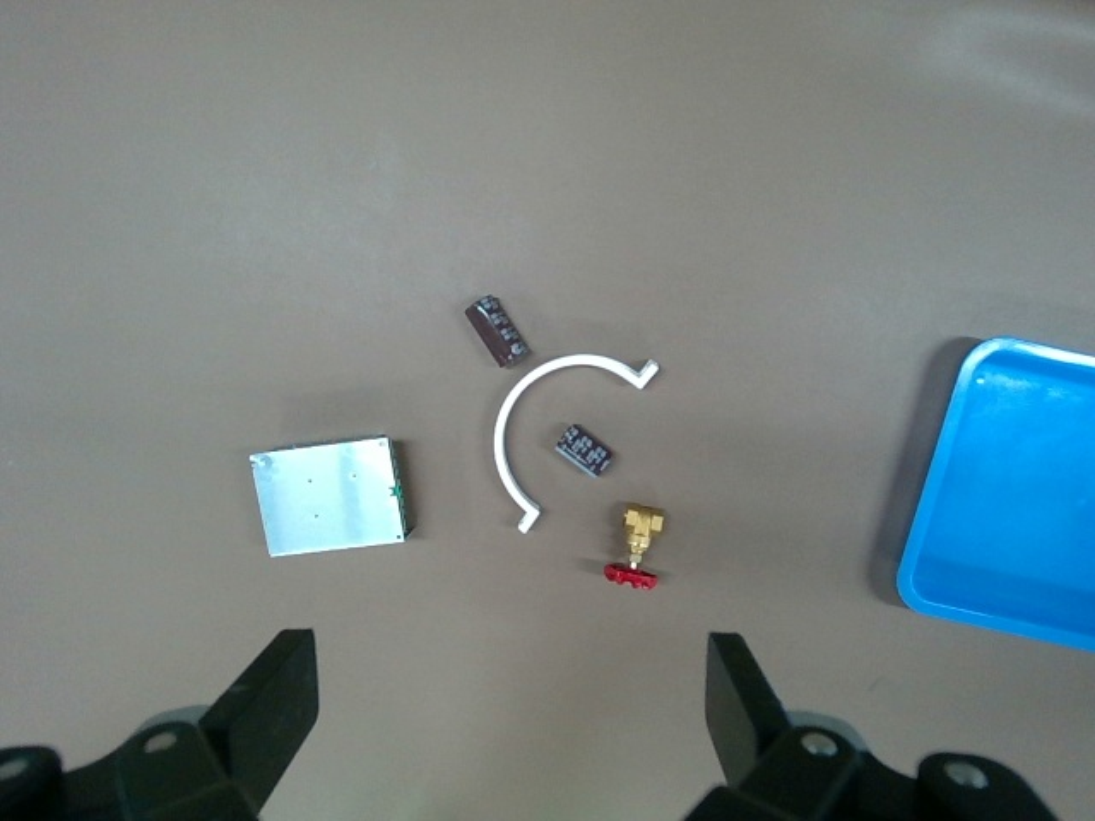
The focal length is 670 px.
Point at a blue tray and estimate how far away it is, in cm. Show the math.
Pixel: (998, 556)
Edge pixels: (992, 627), (1055, 350)
Apparent span = sqrt((1055 - 992)**2 + (627 - 350)**2) = 284 px
Real span ~ 25.9 cm
Depth = focal length * real span / apparent span = 670 * 25.9 / 284 = 61.1 cm
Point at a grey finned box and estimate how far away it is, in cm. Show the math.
Pixel: (329, 496)
Edge pixels: (261, 506), (400, 488)
Apparent span = sqrt((400 - 261)**2 + (506 - 488)**2) = 140 px
Real span ~ 13.0 cm
Depth = focal length * real span / apparent span = 670 * 13.0 / 140 = 62.2 cm
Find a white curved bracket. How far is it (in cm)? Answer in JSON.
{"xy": [584, 360], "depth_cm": 60.7}
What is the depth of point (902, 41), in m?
0.575
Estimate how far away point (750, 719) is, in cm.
11.6
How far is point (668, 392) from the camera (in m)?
0.622
